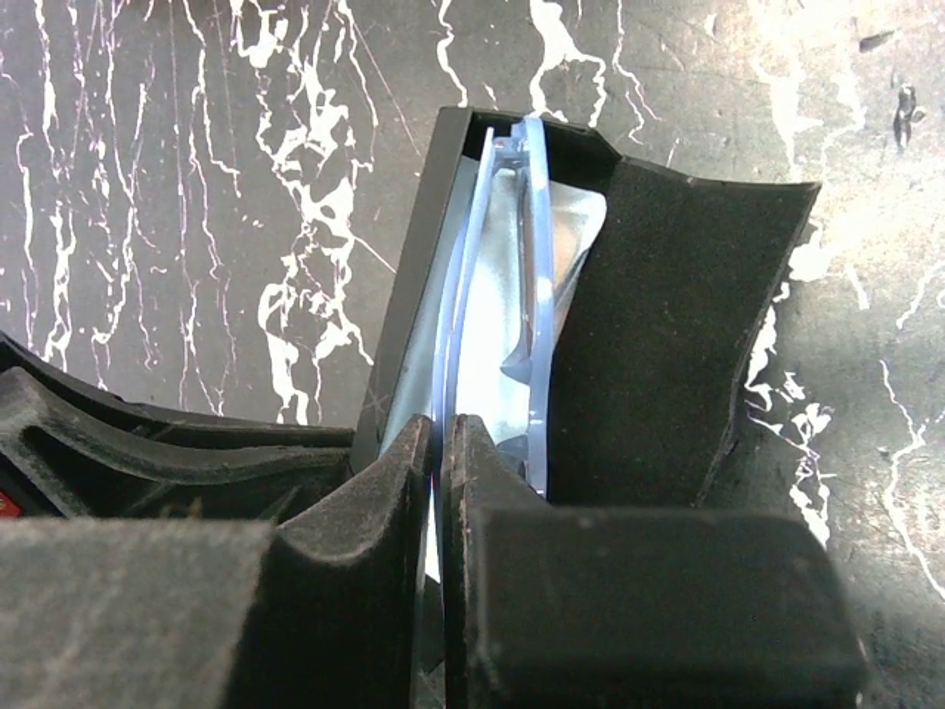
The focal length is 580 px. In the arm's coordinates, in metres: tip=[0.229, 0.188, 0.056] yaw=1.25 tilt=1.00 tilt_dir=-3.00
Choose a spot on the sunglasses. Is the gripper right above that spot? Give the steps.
Sunglasses: at (541, 266)
Going straight down, the gripper lands at: (522, 410)
Error right in the image ≈ 0.025 m
Error up in the image ≈ 0.040 m
Image right, in the arm's axes = (cos(yaw), sin(yaw)) = (cos(1.25), sin(1.25)) = (0.315, 0.949)
Image up, in the arm's axes = (-sin(yaw), cos(yaw)) = (-0.949, 0.315)
Move = error right * image right + error up * image up = 0.025 * (0.315, 0.949) + 0.040 * (-0.949, 0.315) = (-0.030, 0.036) m
New position = tip + move = (0.229, 0.188) + (-0.030, 0.036) = (0.199, 0.224) m
Distance to move = sqrt((-0.030)^2 + 0.036^2) = 0.047 m
Lined up (within 0.02 m)? 0.047 >= 0.02, so no
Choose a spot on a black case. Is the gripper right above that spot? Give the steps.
Black case: at (665, 325)
Going straight down, the gripper lands at: (522, 410)
Error right in the image ≈ 0.046 m
Error up in the image ≈ 0.027 m
Image right, in the arm's axes = (cos(yaw), sin(yaw)) = (cos(1.25), sin(1.25)) = (0.315, 0.949)
Image up, in the arm's axes = (-sin(yaw), cos(yaw)) = (-0.949, 0.315)
Move = error right * image right + error up * image up = 0.046 * (0.315, 0.949) + 0.027 * (-0.949, 0.315) = (-0.011, 0.052) m
New position = tip + move = (0.229, 0.188) + (-0.011, 0.052) = (0.218, 0.240) m
Distance to move = sqrt((-0.011)^2 + 0.052^2) = 0.053 m
Lined up (within 0.02 m)? 0.053 >= 0.02, so no
